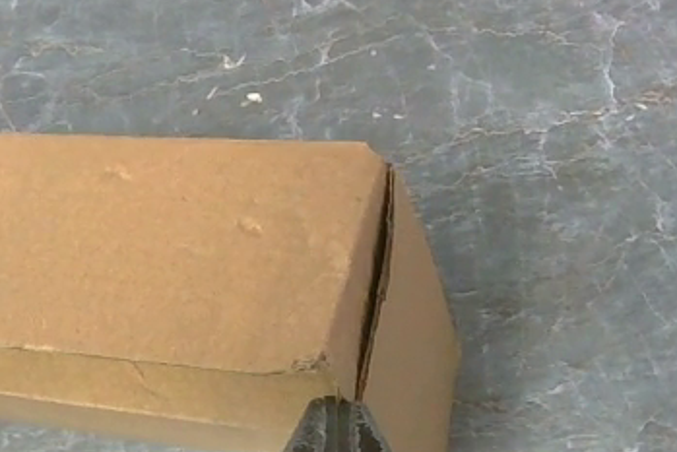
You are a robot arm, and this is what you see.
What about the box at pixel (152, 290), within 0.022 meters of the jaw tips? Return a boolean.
false
